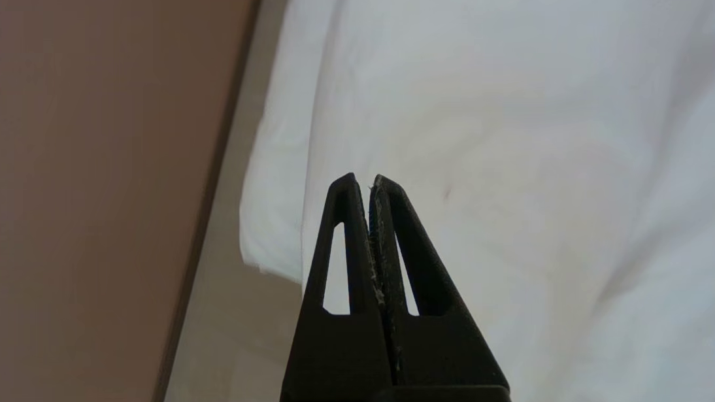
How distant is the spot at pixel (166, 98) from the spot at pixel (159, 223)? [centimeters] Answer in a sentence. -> The distance from the spot at pixel (159, 223) to the spot at pixel (166, 98) is 35.7 cm.
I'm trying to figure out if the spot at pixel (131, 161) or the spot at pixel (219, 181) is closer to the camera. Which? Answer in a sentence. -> Between the spot at pixel (219, 181) and the spot at pixel (131, 161), the nearer to the camera turns out to be the spot at pixel (131, 161).
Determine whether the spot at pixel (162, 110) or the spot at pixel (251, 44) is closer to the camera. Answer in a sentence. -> In the depth comparison of the spot at pixel (162, 110) and the spot at pixel (251, 44), the closer one is the spot at pixel (162, 110).
